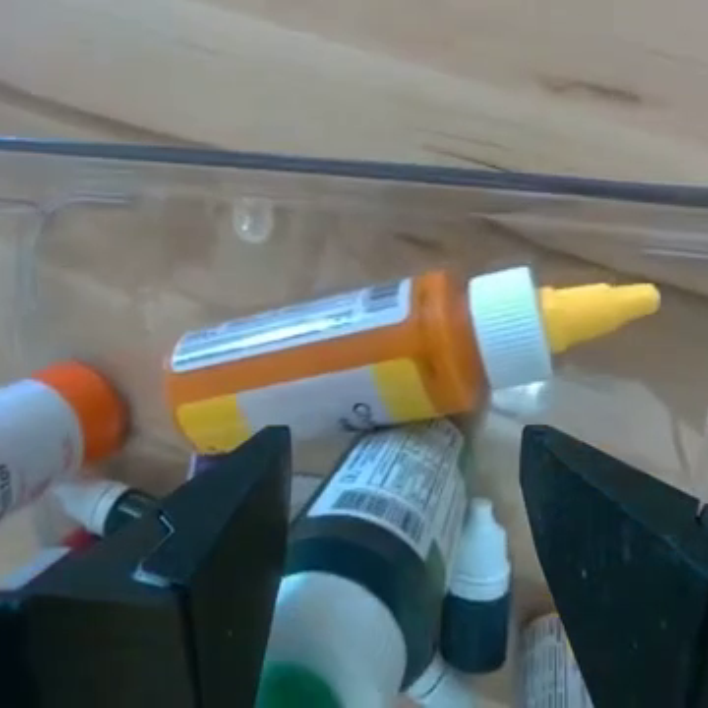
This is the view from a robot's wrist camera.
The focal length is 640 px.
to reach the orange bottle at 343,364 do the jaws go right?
no

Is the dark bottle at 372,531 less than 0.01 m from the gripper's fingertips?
no

